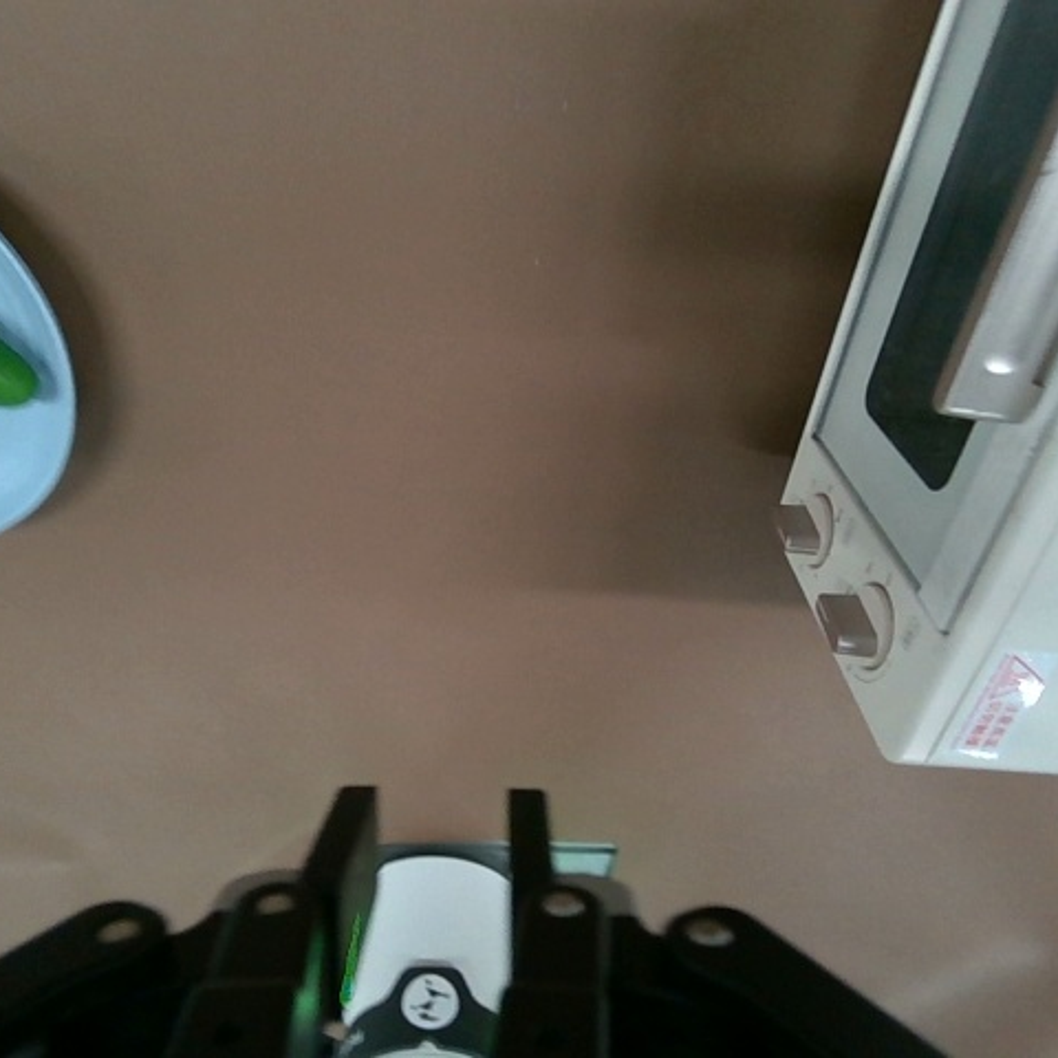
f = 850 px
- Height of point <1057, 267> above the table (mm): 190
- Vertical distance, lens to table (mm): 426
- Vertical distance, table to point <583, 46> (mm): 0
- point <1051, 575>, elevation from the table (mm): 207
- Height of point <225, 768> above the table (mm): 0
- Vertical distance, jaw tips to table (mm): 326
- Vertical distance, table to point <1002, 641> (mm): 206
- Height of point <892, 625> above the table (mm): 168
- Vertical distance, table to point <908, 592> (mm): 169
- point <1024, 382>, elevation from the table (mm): 190
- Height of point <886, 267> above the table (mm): 44
